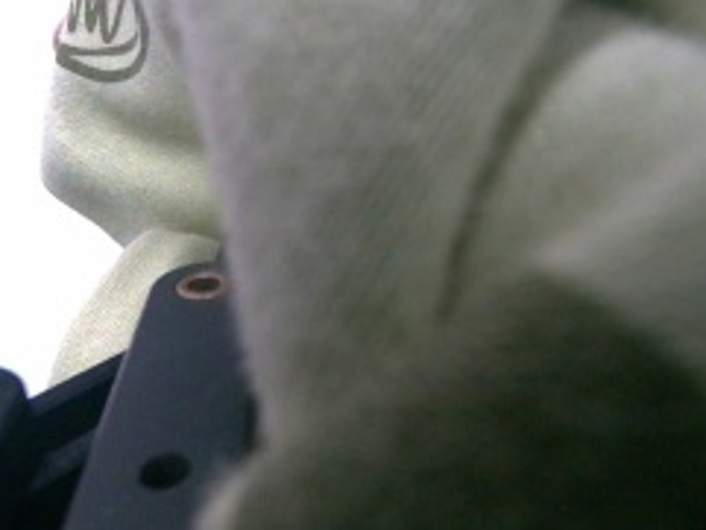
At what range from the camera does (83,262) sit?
30.4 centimetres

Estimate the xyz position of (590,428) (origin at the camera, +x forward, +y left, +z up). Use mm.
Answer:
(50, -19, -13)

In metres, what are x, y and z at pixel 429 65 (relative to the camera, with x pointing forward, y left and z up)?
(0.055, -0.007, 0.017)

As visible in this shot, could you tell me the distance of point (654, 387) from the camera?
0.163 ft

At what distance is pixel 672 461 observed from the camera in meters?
0.05

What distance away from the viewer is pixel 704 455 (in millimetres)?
49

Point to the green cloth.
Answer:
(514, 194)

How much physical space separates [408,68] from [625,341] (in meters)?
0.03

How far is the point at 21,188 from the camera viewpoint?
0.32m

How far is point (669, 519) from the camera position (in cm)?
4.9

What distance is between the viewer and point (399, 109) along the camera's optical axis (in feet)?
0.18

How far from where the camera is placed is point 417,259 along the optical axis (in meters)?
0.06
